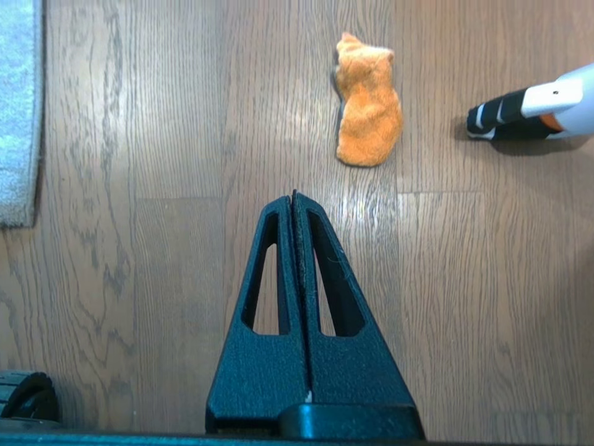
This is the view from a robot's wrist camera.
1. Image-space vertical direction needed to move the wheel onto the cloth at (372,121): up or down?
Up.
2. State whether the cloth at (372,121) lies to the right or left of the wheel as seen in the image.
Right.
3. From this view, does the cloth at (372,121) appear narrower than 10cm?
Yes.
